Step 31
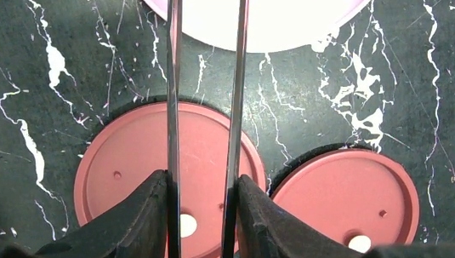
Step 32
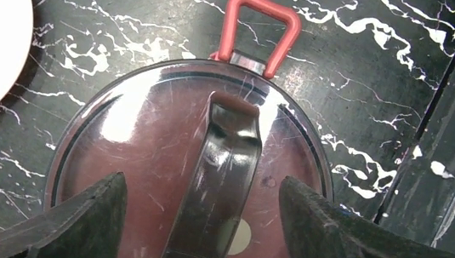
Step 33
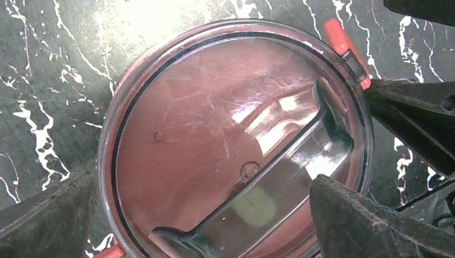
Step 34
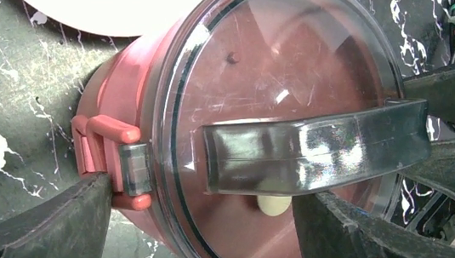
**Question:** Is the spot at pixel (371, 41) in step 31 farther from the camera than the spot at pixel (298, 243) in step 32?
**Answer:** yep

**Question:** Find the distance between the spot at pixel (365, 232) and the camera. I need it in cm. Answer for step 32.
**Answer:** 8.8 cm

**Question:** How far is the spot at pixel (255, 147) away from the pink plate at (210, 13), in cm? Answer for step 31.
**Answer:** 10.6 cm

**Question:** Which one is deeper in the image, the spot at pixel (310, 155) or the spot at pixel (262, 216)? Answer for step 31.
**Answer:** the spot at pixel (310, 155)

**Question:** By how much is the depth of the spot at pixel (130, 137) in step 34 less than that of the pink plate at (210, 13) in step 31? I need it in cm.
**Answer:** 11.5 cm

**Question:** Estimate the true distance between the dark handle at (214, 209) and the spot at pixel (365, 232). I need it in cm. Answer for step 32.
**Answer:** 6.5 cm

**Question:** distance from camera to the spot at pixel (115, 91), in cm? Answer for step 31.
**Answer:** 25.8 cm

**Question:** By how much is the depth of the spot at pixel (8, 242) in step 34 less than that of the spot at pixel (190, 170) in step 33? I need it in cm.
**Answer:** 10.3 cm

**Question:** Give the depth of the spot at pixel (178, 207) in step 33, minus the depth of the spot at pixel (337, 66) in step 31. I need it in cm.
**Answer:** -11.5 cm

